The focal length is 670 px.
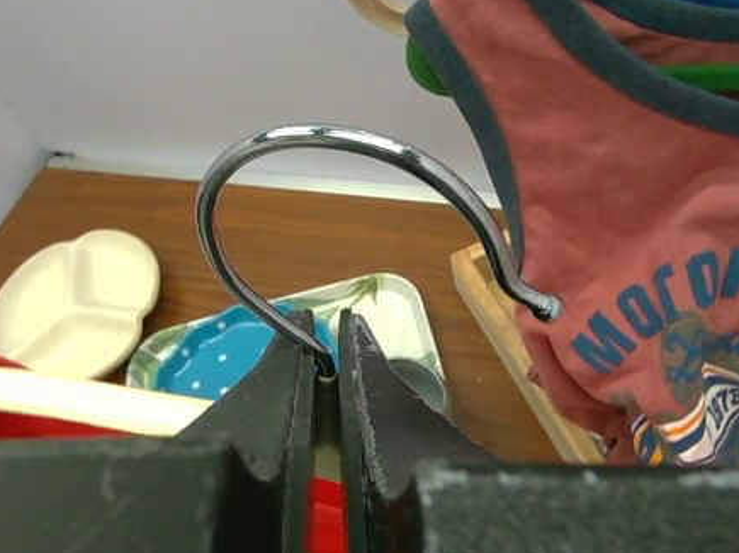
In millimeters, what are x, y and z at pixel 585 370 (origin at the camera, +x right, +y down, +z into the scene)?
(119, 52, 378)

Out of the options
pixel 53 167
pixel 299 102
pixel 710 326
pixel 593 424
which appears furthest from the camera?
pixel 53 167

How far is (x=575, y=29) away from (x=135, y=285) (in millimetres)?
584

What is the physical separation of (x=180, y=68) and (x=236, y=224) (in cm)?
19.0

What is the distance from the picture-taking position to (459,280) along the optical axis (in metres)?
0.650

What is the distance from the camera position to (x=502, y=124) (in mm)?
315

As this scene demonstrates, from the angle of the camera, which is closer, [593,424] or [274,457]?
[274,457]

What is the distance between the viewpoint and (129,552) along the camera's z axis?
0.031 meters

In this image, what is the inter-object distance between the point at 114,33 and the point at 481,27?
0.577 meters

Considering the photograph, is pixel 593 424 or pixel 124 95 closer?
pixel 593 424

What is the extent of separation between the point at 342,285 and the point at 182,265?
8.13 inches

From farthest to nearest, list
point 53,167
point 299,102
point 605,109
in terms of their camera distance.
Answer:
point 53,167
point 299,102
point 605,109

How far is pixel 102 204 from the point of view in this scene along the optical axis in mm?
859

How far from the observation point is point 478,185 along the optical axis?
30.23 inches

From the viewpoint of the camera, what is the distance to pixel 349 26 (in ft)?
2.076

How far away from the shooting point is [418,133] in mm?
728

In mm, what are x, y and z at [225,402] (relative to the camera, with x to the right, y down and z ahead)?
(-20, 18, 93)

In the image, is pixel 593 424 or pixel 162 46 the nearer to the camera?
pixel 593 424

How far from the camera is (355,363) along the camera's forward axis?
0.110m

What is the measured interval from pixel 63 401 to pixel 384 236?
589 millimetres

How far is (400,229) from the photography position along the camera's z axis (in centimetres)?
73.5

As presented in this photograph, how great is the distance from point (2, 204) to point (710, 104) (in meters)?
0.902

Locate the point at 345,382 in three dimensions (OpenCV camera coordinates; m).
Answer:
(-0.004, 0.016, 0.104)
